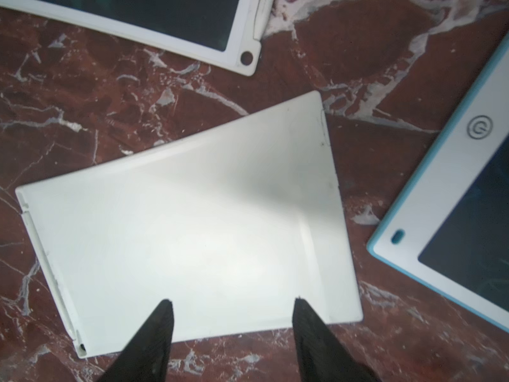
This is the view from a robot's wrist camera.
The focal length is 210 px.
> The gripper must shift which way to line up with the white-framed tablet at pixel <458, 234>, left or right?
right
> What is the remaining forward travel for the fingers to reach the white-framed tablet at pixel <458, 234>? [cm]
approximately 4.9 centimetres
